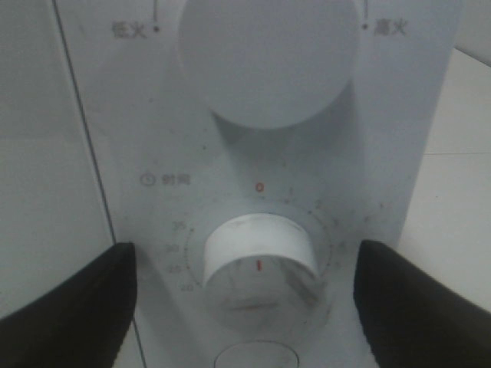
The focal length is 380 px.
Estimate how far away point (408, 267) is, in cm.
9.8
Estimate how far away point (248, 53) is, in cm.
7.7
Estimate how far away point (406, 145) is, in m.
0.109
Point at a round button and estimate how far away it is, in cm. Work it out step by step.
Pixel: (266, 63)
Endpoints: (181, 64), (354, 64)
Size in the image = 354 - 181 = 173 px
Real size ~ 3.5 cm
Distance = focal length * real size / size in the image = 380 * 3.5 / 173 = 7.7 cm
